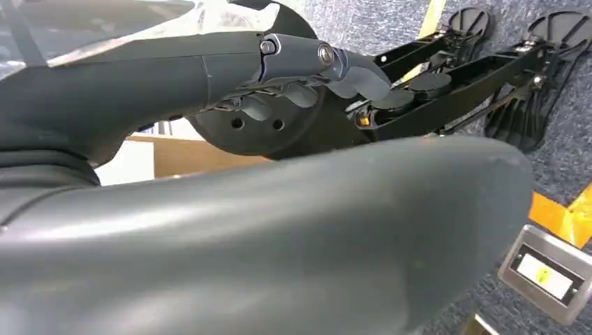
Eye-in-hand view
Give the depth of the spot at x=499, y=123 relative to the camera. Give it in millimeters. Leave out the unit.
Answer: 529
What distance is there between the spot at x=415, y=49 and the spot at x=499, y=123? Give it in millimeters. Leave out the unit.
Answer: 208
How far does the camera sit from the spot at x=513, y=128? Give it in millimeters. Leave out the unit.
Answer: 513
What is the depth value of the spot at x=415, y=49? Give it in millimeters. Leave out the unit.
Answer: 580
